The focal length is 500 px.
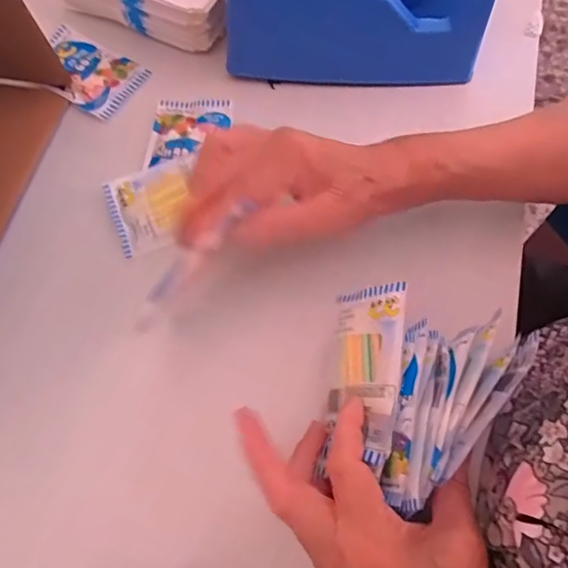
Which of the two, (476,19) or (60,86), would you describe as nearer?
(476,19)

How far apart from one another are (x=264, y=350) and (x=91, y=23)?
0.336 m

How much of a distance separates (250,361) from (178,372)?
5.8cm

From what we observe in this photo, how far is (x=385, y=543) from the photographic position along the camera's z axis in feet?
0.786

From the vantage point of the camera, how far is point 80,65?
0.439m

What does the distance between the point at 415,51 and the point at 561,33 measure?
1172mm

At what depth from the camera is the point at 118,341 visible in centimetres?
39.8

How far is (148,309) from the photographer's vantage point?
411 mm

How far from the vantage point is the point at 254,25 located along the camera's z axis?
1.269ft

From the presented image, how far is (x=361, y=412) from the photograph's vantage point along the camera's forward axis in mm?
276

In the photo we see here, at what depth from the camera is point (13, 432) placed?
34.2 cm

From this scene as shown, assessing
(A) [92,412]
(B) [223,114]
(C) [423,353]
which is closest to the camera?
(C) [423,353]

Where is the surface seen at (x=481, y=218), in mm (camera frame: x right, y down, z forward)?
(148, -49, 377)

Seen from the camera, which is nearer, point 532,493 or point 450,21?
point 532,493

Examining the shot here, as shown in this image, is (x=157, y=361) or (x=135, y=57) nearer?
(x=157, y=361)

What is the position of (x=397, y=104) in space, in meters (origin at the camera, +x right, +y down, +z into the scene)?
(0.100, -0.158, 0.443)

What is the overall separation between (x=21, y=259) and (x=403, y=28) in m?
0.339

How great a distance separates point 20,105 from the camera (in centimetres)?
46.3

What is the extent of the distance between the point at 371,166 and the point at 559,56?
4.109ft

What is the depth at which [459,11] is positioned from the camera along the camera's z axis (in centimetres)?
37.1

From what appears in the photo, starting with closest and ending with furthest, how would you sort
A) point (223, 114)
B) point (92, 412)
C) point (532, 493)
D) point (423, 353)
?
point (532, 493) → point (423, 353) → point (92, 412) → point (223, 114)

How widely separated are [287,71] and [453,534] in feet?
1.159

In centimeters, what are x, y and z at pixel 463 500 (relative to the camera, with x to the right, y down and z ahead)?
(9.5, 11.5, 26.7)
